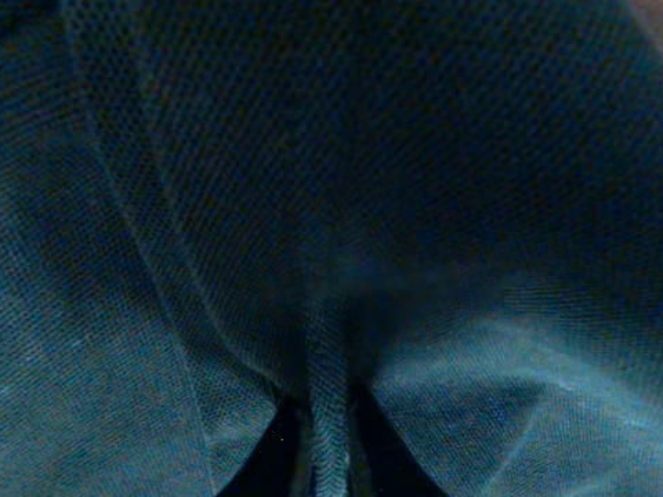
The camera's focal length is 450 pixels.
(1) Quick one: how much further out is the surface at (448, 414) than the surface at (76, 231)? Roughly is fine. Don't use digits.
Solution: one inch
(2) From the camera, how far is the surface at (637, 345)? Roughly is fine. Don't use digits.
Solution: three inches
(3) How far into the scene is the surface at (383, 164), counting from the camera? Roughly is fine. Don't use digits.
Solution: three inches
